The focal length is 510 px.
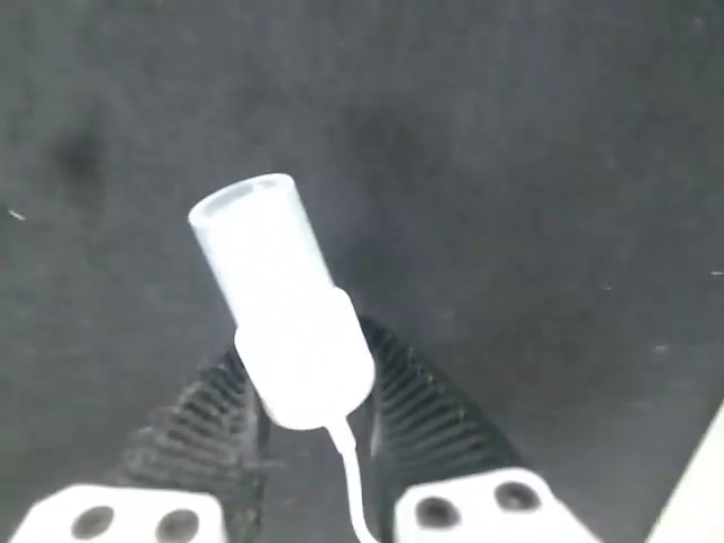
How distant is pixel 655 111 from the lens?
138 millimetres

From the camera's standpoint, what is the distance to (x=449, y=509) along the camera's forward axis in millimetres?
77

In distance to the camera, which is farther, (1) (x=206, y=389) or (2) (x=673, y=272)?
(2) (x=673, y=272)

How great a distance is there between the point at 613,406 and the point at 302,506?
0.353 feet

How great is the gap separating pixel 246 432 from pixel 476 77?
10.0 cm

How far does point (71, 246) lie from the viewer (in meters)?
0.130

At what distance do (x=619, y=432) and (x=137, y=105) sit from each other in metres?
0.175

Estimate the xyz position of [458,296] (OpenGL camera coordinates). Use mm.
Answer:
(26, -7, -149)

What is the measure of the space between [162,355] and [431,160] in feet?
0.304

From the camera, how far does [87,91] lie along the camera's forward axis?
0.390ft

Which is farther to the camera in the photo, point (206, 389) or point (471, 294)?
point (471, 294)

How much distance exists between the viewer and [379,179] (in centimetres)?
13.5

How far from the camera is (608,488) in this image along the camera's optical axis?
0.181 m

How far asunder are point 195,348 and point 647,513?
0.171 m

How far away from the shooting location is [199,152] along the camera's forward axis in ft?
0.416

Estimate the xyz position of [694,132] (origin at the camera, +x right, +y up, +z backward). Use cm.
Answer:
(8.9, 3.8, -14.1)

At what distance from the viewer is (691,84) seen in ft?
0.448

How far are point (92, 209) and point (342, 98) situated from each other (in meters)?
0.068

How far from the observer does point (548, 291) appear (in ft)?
0.496

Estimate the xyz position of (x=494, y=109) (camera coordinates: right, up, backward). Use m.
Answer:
(0.032, 0.042, -0.132)
